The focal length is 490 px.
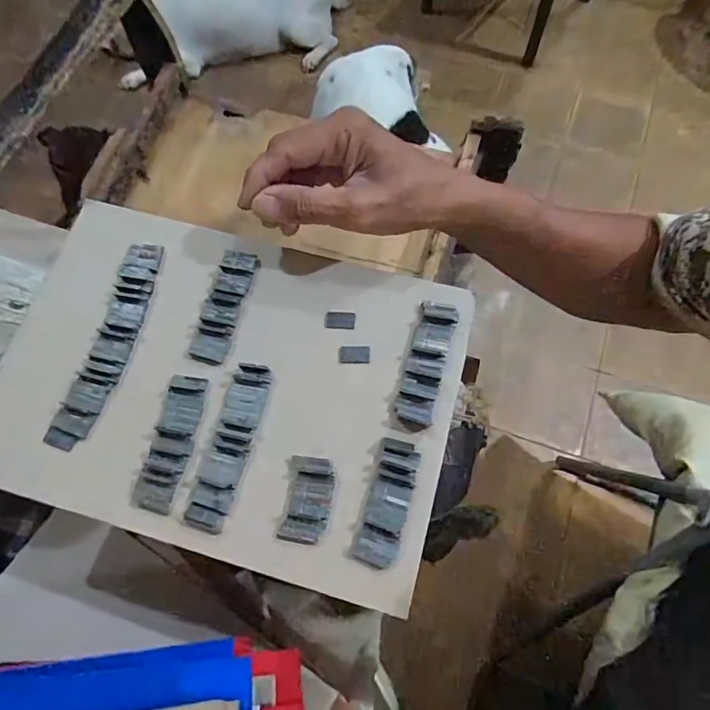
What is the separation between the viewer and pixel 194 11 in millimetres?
1241

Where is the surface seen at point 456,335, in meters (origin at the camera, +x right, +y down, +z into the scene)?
(0.067, -0.013, 0.322)

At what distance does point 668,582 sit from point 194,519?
47.6cm

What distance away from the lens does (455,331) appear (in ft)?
1.057

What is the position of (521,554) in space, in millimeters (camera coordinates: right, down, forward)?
(325, 389, 959)

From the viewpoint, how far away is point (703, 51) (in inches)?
48.78

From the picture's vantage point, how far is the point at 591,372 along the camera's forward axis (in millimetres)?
1079

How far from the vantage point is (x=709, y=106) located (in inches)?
49.53

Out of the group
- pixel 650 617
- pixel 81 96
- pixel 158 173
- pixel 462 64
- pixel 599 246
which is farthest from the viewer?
pixel 462 64

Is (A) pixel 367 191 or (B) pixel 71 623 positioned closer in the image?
(A) pixel 367 191

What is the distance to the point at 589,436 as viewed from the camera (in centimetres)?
104.3

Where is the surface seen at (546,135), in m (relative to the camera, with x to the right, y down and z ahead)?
(0.496, -0.569, 1.273)

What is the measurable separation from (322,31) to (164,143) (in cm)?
68.7

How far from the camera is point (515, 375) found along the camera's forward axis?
1097 millimetres

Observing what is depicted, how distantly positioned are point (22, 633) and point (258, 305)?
0.298 meters

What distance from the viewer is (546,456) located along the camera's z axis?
3.350ft

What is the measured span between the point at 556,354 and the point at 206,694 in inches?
38.57

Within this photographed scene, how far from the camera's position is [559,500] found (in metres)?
0.988

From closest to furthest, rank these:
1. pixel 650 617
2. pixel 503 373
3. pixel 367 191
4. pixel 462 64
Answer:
1. pixel 367 191
2. pixel 650 617
3. pixel 503 373
4. pixel 462 64

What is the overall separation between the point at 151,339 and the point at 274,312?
0.277 feet

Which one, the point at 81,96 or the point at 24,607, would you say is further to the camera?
the point at 81,96

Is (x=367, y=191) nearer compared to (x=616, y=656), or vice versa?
(x=367, y=191)

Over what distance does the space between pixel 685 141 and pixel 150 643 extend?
1.567 metres
